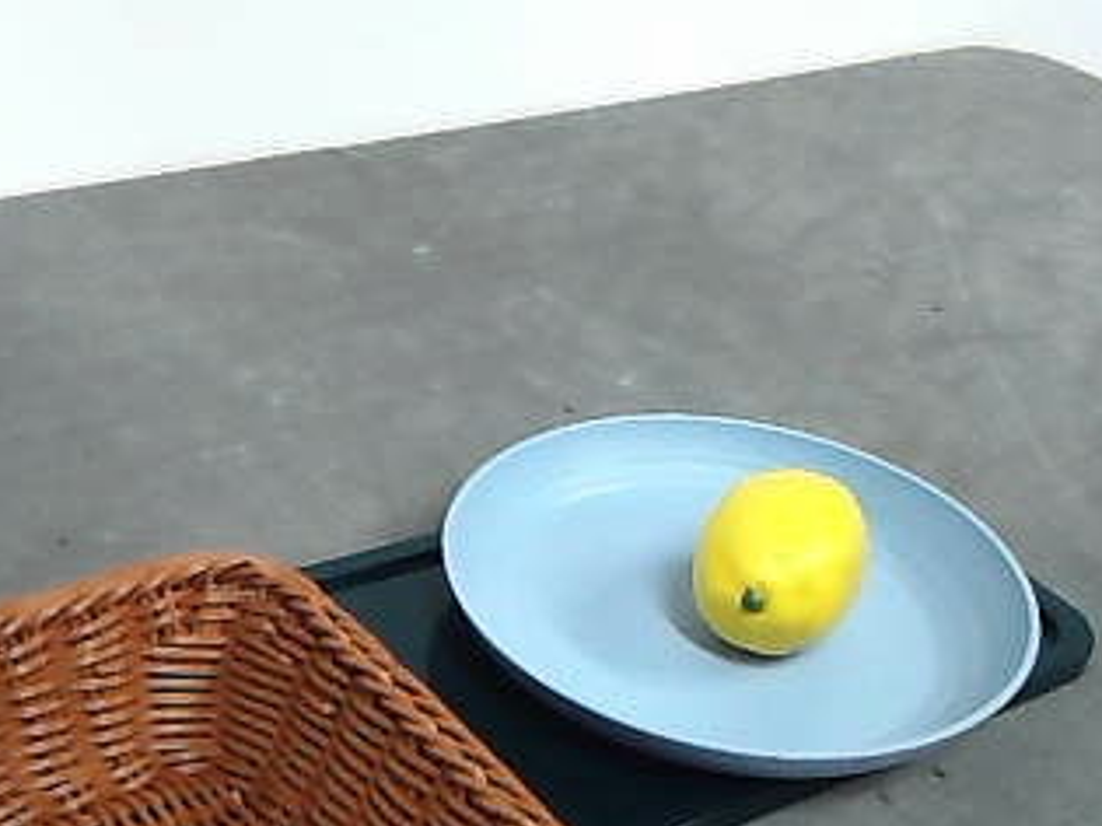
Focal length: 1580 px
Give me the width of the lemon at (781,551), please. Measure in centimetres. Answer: Probably around 5.6 cm.
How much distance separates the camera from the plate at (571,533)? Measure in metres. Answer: Depth: 0.581 m.
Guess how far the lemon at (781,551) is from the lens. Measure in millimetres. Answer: Roughly 507 mm.
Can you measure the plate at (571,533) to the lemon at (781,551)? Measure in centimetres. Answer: My estimate is 9.7 cm.
